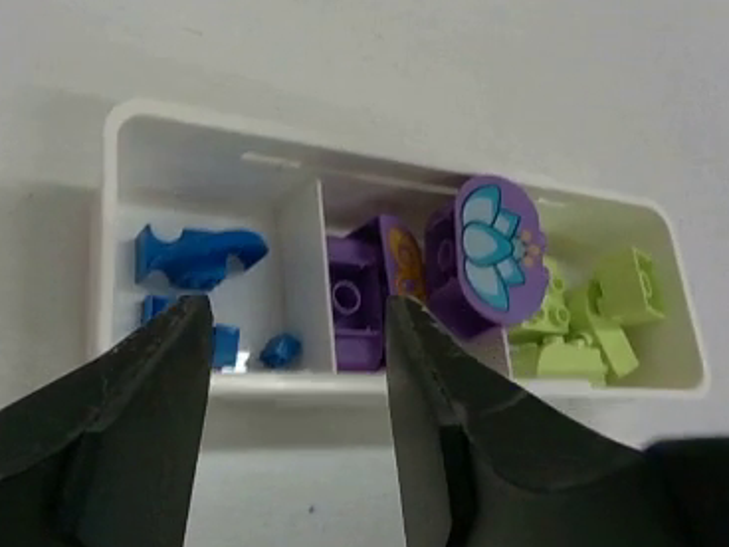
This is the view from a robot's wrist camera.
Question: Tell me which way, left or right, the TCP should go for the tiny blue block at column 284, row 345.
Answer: Left.

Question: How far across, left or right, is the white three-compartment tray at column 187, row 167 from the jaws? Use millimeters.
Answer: Left: 51 mm.

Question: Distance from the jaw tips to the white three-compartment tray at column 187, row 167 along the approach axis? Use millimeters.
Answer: 121 mm.

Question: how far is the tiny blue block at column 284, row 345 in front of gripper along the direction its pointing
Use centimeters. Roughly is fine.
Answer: 7 cm.

